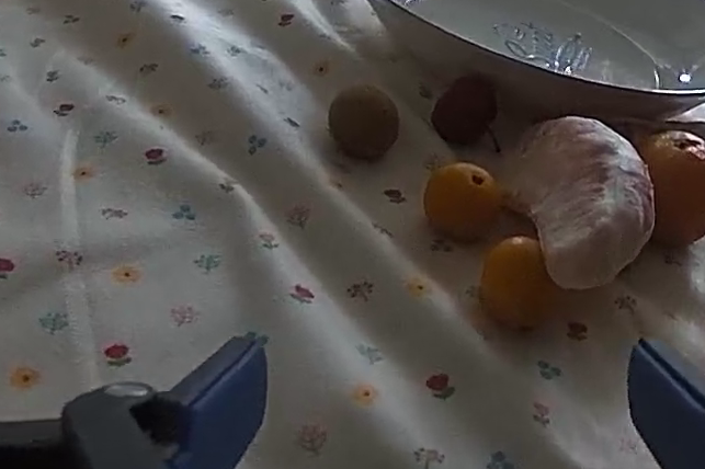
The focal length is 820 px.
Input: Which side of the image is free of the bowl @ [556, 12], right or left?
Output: left
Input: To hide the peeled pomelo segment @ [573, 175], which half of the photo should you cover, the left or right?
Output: right
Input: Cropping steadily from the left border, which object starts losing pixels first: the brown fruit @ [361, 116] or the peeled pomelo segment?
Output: the brown fruit
